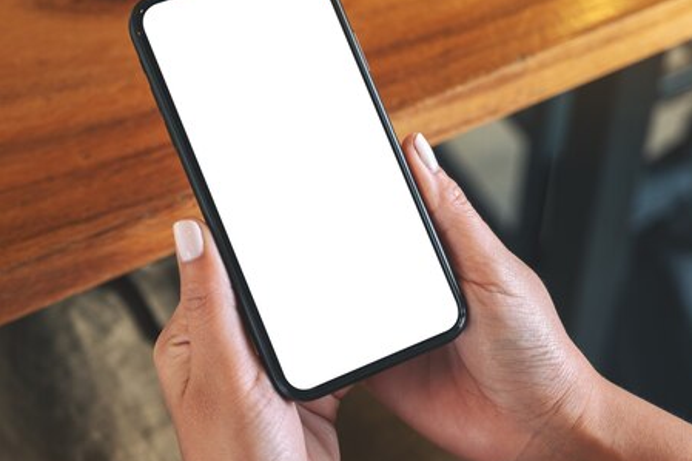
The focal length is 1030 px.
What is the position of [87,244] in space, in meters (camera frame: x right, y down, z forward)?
(-0.11, 0.01, 0.43)

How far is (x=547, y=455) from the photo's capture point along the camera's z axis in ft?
1.66

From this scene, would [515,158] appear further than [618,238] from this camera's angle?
Yes

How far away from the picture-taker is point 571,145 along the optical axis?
0.80 m

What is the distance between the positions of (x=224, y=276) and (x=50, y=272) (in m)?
0.07

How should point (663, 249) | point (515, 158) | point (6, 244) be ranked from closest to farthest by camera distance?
1. point (6, 244)
2. point (663, 249)
3. point (515, 158)

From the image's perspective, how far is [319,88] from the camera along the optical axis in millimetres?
456

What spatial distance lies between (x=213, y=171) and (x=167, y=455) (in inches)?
8.3

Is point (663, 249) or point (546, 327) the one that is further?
point (663, 249)

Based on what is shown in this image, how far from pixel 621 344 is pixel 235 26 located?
0.79 m

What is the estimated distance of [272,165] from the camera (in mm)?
450

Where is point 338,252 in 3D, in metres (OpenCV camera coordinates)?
(0.00, 0.01, 0.46)

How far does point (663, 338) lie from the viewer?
1.07 metres

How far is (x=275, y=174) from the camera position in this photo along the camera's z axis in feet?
1.48

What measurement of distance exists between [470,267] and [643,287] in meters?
0.64

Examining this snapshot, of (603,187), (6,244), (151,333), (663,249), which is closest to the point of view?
(6,244)

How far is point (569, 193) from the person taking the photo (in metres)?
0.84

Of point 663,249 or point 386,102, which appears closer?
point 386,102

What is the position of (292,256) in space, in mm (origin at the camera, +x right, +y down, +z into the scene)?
(-24, 12, 452)

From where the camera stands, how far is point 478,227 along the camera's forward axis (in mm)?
466

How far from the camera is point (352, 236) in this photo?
460 millimetres

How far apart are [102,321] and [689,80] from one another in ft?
2.22

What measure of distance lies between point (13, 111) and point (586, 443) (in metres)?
0.31
